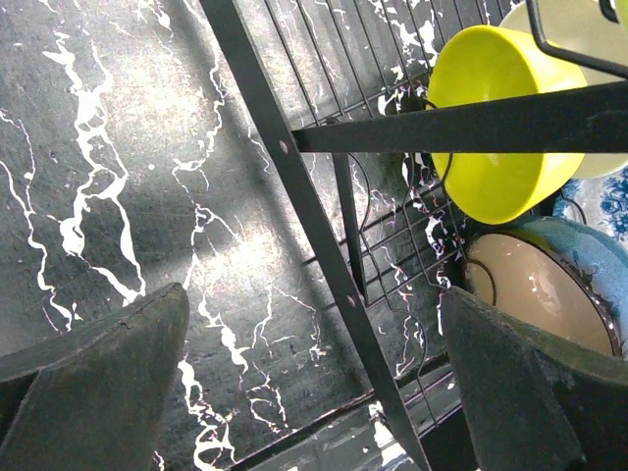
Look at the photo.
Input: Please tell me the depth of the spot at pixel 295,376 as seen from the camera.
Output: 30.2 cm.
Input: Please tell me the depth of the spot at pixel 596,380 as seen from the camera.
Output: 6.5 cm.
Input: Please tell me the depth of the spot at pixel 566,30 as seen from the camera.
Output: 22.9 cm.
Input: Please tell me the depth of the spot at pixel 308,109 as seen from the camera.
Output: 27.5 cm.
